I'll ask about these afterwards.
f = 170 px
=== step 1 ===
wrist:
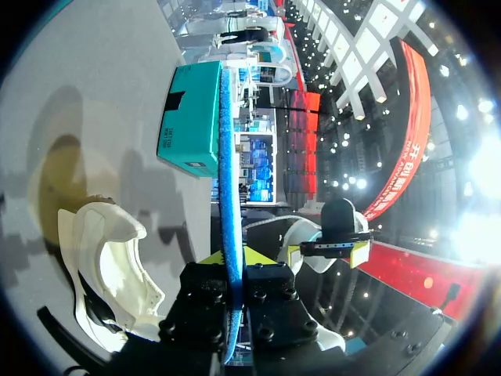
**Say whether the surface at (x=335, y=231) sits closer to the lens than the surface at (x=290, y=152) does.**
Yep.

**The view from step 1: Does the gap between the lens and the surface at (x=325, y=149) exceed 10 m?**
Nope.

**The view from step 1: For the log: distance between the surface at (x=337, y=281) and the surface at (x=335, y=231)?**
Close to 6.49 m.

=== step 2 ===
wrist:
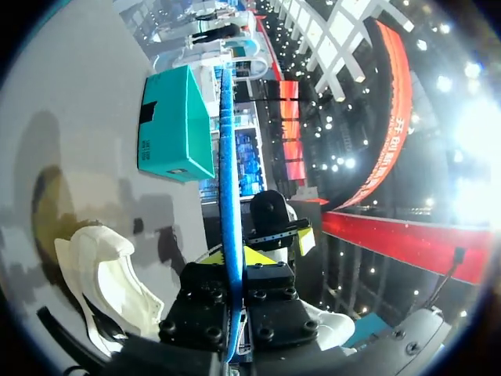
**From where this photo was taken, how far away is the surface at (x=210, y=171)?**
About 0.71 m.

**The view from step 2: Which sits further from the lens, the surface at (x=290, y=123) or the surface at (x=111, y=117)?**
Farther: the surface at (x=290, y=123)

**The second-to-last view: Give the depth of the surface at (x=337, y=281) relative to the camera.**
Roughly 4.71 m.

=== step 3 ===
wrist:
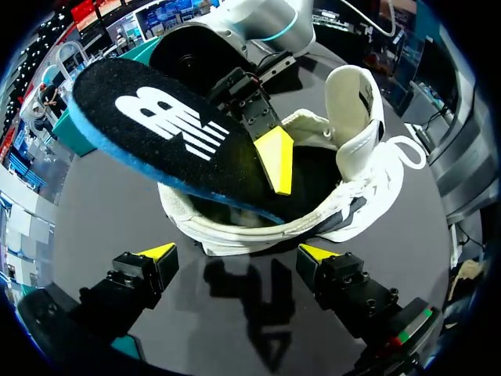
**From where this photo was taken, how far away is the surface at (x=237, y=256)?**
0.18 m.

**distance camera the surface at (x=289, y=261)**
Estimated at 0.17 m.

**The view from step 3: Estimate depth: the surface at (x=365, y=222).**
About 0.15 m.

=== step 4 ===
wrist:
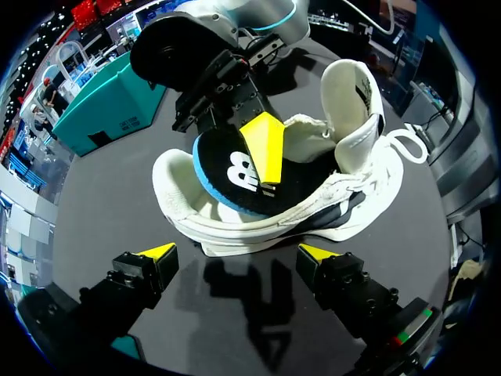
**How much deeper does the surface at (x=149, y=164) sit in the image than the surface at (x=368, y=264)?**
Depth difference is 0.10 m.

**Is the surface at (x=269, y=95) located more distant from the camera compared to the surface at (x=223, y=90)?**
Yep.

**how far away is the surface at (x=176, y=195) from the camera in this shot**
I'd say 0.09 m.

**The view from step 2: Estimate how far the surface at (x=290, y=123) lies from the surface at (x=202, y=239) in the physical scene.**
Around 6.27 m, point to point.

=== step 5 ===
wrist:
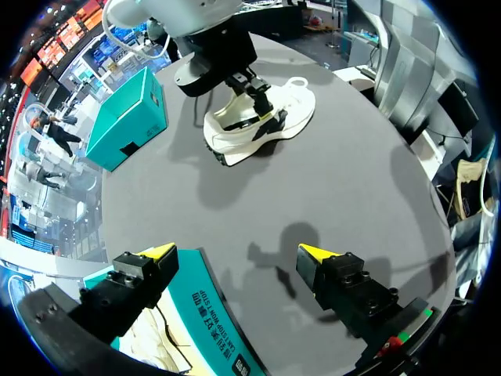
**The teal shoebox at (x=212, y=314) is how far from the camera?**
The depth is 0.22 m.

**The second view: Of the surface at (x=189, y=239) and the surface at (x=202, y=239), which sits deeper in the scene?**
I think the surface at (x=202, y=239).

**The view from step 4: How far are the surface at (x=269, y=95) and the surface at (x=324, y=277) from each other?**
0.33 m

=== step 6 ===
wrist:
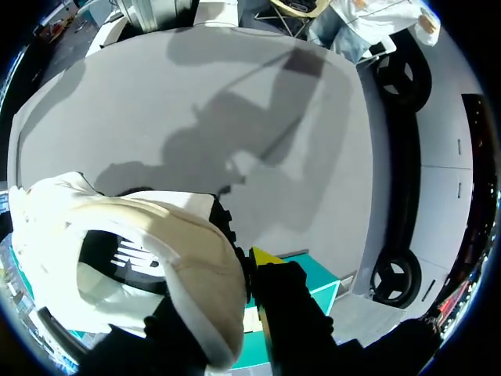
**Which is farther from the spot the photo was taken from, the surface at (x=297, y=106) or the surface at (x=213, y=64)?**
I'd go with the surface at (x=297, y=106).

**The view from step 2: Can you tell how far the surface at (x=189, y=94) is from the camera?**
Roughly 0.52 m from the viewpoint.

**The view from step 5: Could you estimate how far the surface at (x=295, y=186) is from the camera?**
That's 0.33 m.

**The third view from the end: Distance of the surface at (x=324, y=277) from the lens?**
Depth: 0.07 m.

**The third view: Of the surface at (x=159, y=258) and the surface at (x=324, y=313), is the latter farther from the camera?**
Yep.

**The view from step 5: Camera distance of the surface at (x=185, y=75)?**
Depth: 0.18 m.

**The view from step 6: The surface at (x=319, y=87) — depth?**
Its depth is about 0.36 m.

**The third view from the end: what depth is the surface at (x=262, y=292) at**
Roughly 0.16 m from the viewpoint.

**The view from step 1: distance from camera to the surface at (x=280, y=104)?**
The surface at (x=280, y=104) sits about 5.96 m away.

